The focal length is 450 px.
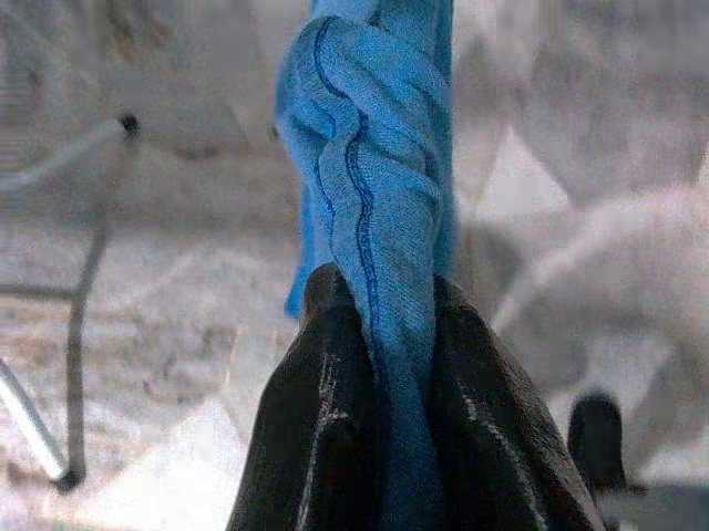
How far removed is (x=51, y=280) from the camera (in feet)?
2.388

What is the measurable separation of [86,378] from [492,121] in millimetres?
763

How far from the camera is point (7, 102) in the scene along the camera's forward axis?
831 mm

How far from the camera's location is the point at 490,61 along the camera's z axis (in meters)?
0.764

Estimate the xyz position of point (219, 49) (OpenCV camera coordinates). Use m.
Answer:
(-0.252, -0.392, 0.815)

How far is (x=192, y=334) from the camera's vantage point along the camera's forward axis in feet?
2.273

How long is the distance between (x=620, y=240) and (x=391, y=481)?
0.744m

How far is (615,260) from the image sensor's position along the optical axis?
68.1 centimetres

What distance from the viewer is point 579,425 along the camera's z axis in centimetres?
63.1

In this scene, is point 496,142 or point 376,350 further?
point 496,142

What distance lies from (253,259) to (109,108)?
0.405 metres

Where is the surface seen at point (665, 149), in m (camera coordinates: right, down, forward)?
(0.488, -0.182, 0.711)

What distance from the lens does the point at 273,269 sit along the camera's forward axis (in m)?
0.707

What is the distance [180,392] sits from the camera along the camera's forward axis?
676mm

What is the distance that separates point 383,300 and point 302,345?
0.046 feet

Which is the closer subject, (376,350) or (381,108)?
(376,350)

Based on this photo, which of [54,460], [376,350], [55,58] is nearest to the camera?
[376,350]

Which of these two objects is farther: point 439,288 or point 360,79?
point 360,79

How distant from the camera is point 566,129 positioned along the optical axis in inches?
28.71

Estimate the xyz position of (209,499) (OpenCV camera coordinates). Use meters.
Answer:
(-0.213, 0.339, 0.644)

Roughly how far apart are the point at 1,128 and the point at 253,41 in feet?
1.596

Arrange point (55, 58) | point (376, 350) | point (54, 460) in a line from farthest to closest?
1. point (55, 58)
2. point (54, 460)
3. point (376, 350)

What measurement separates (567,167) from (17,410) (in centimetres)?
88.2
